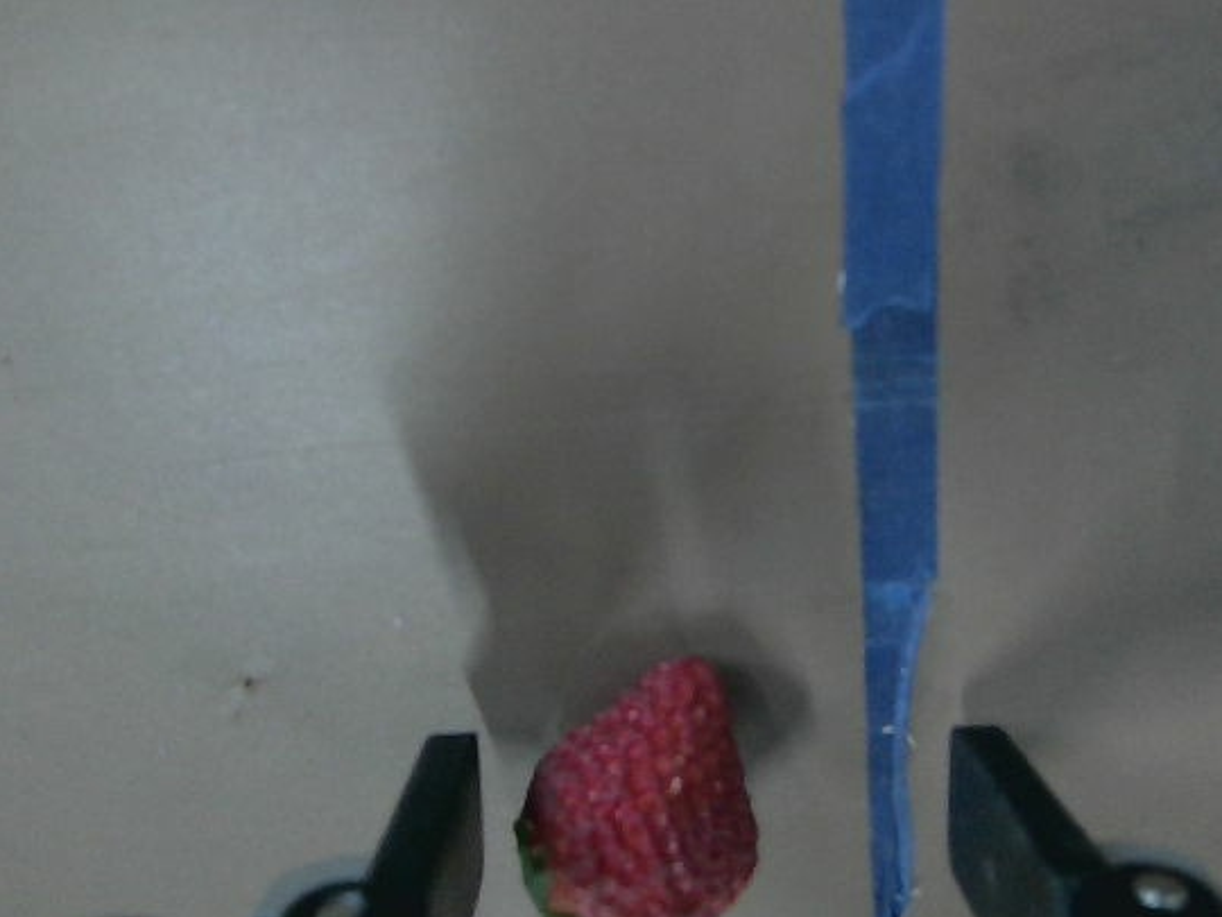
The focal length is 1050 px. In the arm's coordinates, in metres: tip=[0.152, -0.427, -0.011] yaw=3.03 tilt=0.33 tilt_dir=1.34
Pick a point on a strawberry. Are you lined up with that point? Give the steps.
Strawberry: at (637, 825)
Where the gripper would land: (712, 778)
Error right in the image: about -0.010 m
Error up in the image: about 0.018 m (as if seen from straight overhead; perspective puts the point's pixel below the landing spot)
Image right, in the arm's axes = (cos(yaw), sin(yaw)) = (cos(3.03), sin(3.03)) = (-0.994, 0.111)
Image up, in the arm's axes = (-sin(yaw), cos(yaw)) = (-0.111, -0.994)
Move = error right * image right + error up * image up = -0.010 * (-0.994, 0.111) + 0.018 * (-0.111, -0.994) = (0.008, -0.019) m
New position = tip + move = (0.152, -0.427) + (0.008, -0.019) = (0.160, -0.446) m
Length of the move = sqrt(0.008^2 + (-0.019)^2) = 0.021 m
Lined up (within 0.02 m)? 0.021 >= 0.02, so no
